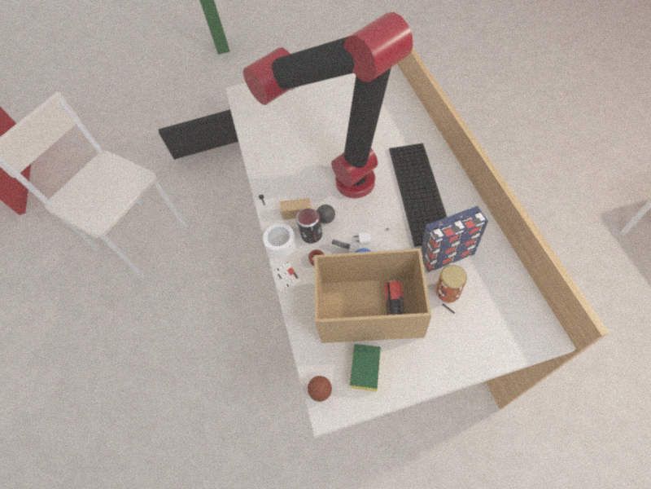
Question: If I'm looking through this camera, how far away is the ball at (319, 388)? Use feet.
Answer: 4 ft.

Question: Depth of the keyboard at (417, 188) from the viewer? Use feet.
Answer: It's about 5 ft away.

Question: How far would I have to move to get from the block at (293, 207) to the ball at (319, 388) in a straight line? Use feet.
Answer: 2 ft

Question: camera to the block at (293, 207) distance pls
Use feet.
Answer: Roughly 5 ft.

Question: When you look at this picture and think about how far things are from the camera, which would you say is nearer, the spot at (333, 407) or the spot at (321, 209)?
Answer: The spot at (333, 407) is closest.

